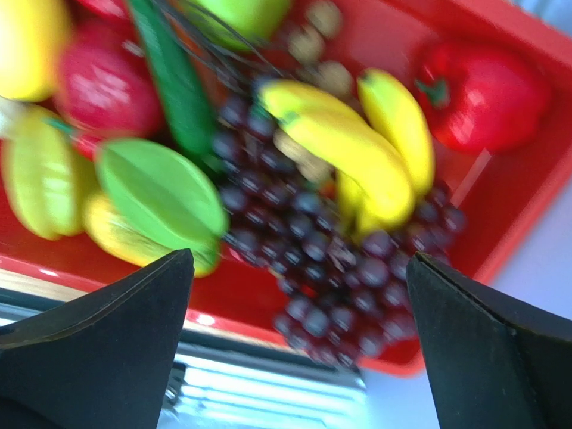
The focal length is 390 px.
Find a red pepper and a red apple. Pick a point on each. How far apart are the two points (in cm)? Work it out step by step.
Red pepper: at (484, 93), depth ≈ 25.3 cm
Red apple: at (105, 99), depth ≈ 23.7 cm
Gap in the image plane ≈ 24.3 cm
Depth gap = 25.3 − 23.7 = 1.6 cm
Distance = √(gap in the image plane² + depth gap²) = √(24.3² + 1.6²) = 24.4 cm
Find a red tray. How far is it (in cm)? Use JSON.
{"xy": [506, 185], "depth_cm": 31.1}
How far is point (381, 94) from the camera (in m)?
0.251
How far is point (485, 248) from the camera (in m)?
0.311
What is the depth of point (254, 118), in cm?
24.4
